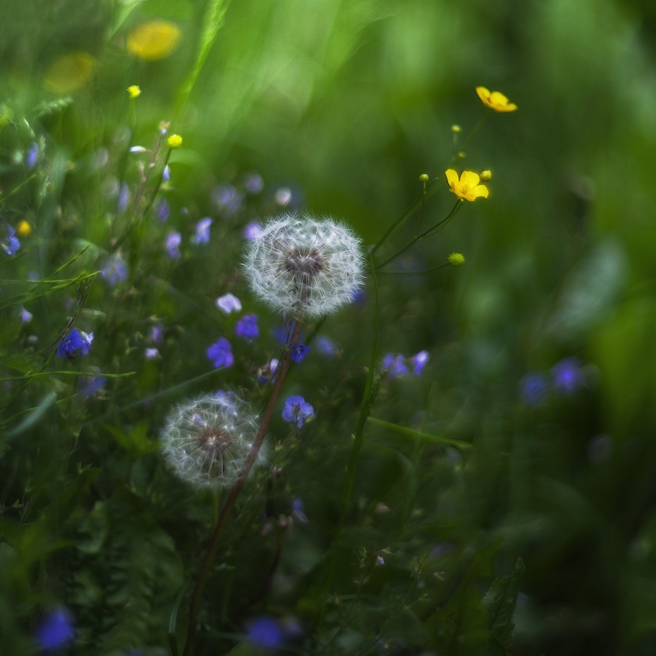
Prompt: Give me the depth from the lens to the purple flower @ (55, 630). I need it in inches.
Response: Approximately 11.7 in.

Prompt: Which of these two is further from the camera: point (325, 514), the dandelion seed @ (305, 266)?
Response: Point (325, 514).

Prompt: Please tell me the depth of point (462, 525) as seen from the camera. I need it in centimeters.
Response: Approximately 43.2 cm.

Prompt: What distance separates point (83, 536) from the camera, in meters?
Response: Approximately 0.338 m.

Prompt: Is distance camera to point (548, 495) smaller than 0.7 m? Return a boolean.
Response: True

